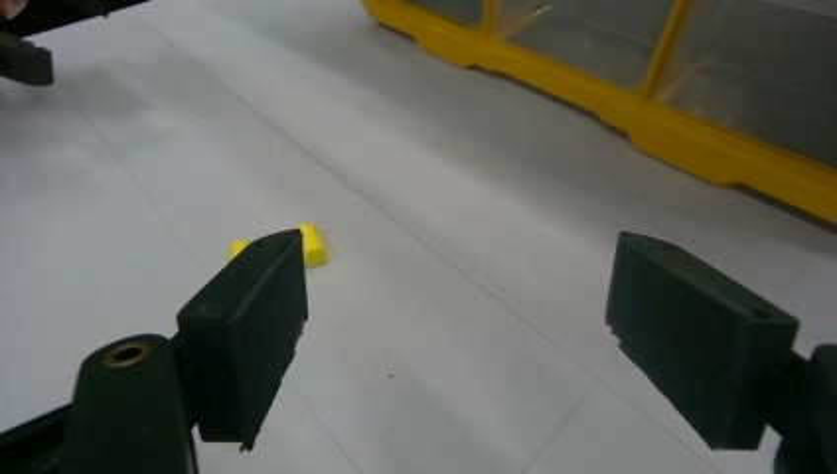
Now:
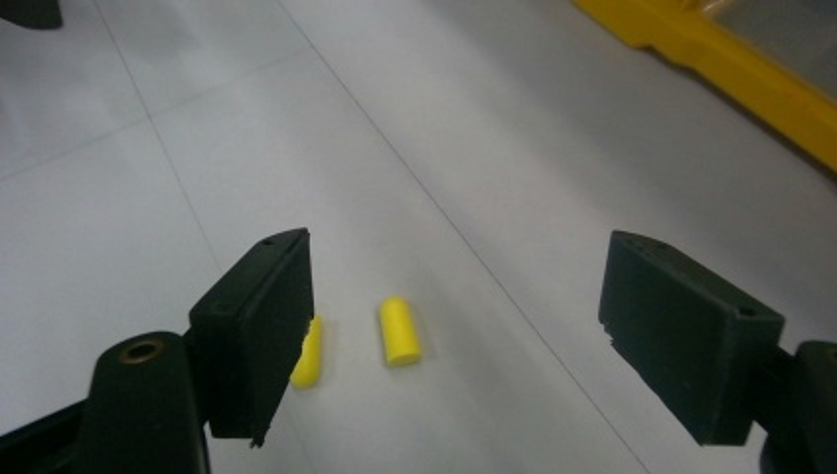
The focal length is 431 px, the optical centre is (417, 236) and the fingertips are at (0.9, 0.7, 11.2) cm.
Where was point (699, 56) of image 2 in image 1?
[501, 62]
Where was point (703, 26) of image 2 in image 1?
[498, 44]
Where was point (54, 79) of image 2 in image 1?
[35, 141]
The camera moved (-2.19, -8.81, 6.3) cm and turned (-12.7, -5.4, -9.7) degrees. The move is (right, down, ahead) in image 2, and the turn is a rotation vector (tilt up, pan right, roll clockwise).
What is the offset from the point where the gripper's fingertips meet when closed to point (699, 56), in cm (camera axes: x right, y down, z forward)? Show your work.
Same point in image 1: (501, 62)
Lens distortion: small
Corrected for the turn = (501, 62) rotated by (12.7, 5.4, 9.7) degrees = (599, -45)
Disparity in y = -45 - 56 = -101 px
Pixels from centre = -45 - 236 = -281 px
Depth = (focal length * move down - pixels from centre * move ahead) / disparity = (431 * (-8.81) - (-281) * 6.3) / (-101) = (-3797.11 - (-1770.3)) / (-101) = -2026.81 / (-101) = 20.1 cm
Right of the camera: about 13.3 cm
Down from the camera: about -8.5 cm
Offset = (right, down, depth) - fingertips = (13.3, -8.5, 20.1) - (0.9, 0.7, 11.2) = (12.4, -9.2, 8.9) cm
Would the fingertips close on that exact spot? no
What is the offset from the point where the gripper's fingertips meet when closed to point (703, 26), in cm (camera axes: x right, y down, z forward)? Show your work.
Same point in image 1: (498, 44)
Lens distortion: small
Corrected for the turn = (498, 44) rotated by (12.7, 5.4, 9.7) degrees = (601, -69)
Disparity in x = 601 - 703 = -102 px
Pixels from centre = 601 - 417 = 184 px
Depth = (focal length * move right - pixels from centre * move ahead) / disparity = (431 * (-2.19) - 184 * 6.3) / (-102) = (-943.89 - 1159.2) / (-102) = -2103.09 / (-102) = 20.6 cm
Right of the camera: about 13.8 cm
Down from the camera: about -10.2 cm
Offset = (right, down, depth) - fingertips = (13.8, -10.2, 20.6) - (0.9, 0.7, 11.2) = (12.9, -10.9, 9.4) cm
Would the fingertips close on that exact spot? no
